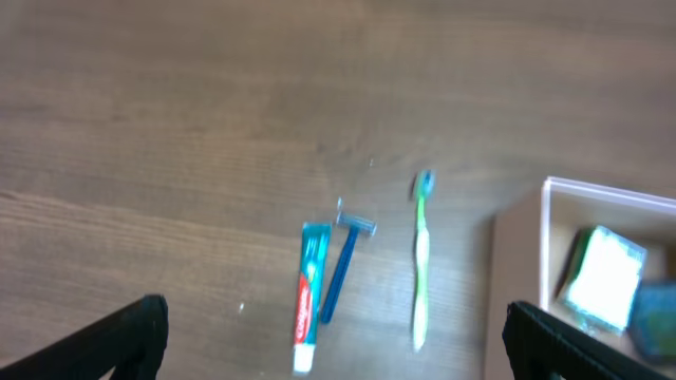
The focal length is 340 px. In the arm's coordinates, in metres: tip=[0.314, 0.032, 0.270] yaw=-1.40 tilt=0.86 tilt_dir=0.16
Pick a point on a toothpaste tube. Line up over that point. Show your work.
Toothpaste tube: at (315, 231)
Going straight down, the gripper lands at: (333, 330)
Gap right in the picture ≈ -0.021 m
Gap up in the picture ≈ 0.100 m
Picture right, in the arm's axes = (cos(yaw), sin(yaw)) = (cos(-1.40), sin(-1.40)) = (0.170, -0.985)
Picture up, in the arm's axes = (-sin(yaw), cos(yaw)) = (0.985, 0.170)
Move = gap right × picture right + gap up × picture up = -0.021 × (0.170, -0.985) + 0.100 × (0.985, 0.170) = (0.095, 0.038) m
Goal = tip + move = (0.314, 0.032) + (0.095, 0.038) = (0.409, 0.070) m
Distance to move = √(0.095² + 0.038²) = 0.102 m
Lined up before the move (within 0.02 m)? 0.102 ≥ 0.02, so no
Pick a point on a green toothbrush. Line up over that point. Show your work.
Green toothbrush: at (424, 188)
Going straight down, the gripper lands at: (333, 330)
Gap right in the picture ≈ 0.101 m
Gap up in the picture ≈ 0.151 m
Picture right, in the arm's axes = (cos(yaw), sin(yaw)) = (cos(-1.40), sin(-1.40)) = (0.170, -0.985)
Picture up, in the arm's axes = (-sin(yaw), cos(yaw)) = (0.985, 0.170)
Move = gap right × picture right + gap up × picture up = 0.101 × (0.170, -0.985) + 0.151 × (0.985, 0.170) = (0.166, -0.074) m
Goal = tip + move = (0.314, 0.032) + (0.166, -0.074) = (0.480, -0.042) m
Distance to move = √(0.166² + (-0.074)²) = 0.182 m
Lined up before the move (within 0.02 m)? 0.182 ≥ 0.02, so no
